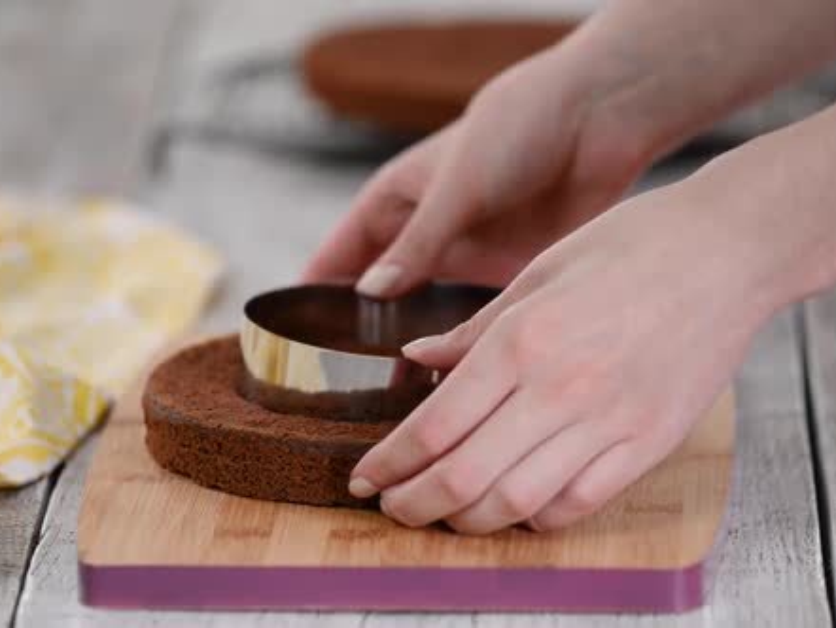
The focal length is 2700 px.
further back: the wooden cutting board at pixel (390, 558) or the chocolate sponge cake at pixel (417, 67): The chocolate sponge cake
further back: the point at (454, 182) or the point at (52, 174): The point at (52, 174)
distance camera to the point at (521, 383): 34.5 inches
